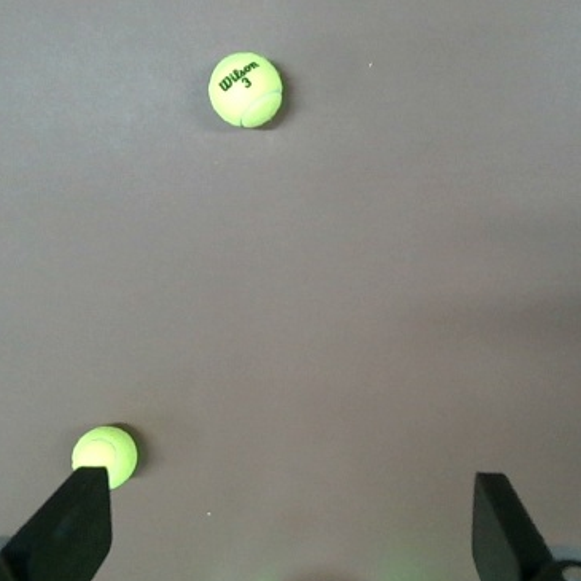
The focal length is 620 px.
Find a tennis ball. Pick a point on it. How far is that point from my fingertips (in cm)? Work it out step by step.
Where the fingertips would meet: pixel (292, 507), depth ≈ 16.4 cm
Tennis ball: pixel (247, 88), depth ≈ 56.2 cm
Ahead = object depth - fingertip depth = 56.2 - 16.4 = 39.8 cm
Right of the fingertips ≈ -6.6 cm
Down from the fingertips ≈ -23.2 cm
Total distance = √(ahead² + right² + down²) = √(39.8² + (-6.6)² + (-23.2)²) = 46.5 cm
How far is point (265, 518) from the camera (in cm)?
71.6
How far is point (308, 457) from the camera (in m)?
0.698
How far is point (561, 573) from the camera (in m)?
0.106
